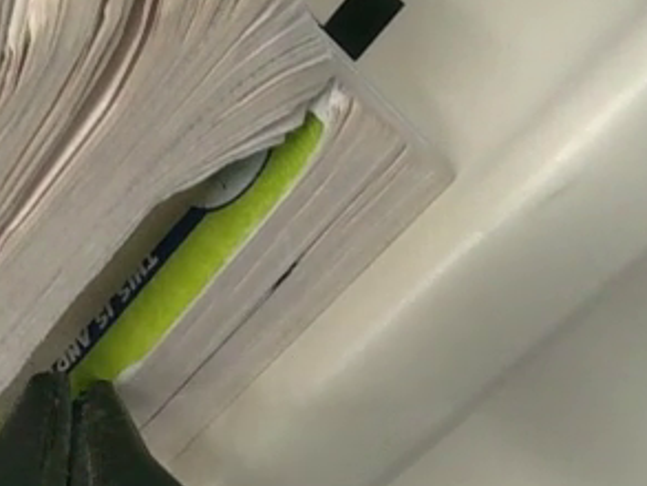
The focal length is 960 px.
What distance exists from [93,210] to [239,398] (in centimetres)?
4.9

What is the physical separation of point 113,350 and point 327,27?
0.072 meters

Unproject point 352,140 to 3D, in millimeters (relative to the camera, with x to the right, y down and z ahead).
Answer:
(3, -14, 133)

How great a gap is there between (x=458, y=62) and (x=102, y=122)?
6.5 centimetres

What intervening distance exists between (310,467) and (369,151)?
5.4 cm

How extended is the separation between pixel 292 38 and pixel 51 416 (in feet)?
0.184

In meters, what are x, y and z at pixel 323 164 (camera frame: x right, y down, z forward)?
(-0.001, -0.010, 0.133)

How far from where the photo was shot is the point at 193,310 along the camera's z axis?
5.53 inches

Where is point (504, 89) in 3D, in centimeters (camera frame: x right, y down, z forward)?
(2.5, -2.2, 15.0)

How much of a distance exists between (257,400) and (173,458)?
1.9 centimetres

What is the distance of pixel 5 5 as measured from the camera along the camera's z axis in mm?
102

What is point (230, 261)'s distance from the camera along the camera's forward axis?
13.7 centimetres

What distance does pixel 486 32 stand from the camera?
0.510ft

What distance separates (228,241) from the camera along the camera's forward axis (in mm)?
138

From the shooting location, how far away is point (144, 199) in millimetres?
123

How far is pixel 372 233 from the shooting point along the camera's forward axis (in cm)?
14.7

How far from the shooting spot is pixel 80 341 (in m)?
0.150

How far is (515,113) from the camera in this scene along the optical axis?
14.7 cm
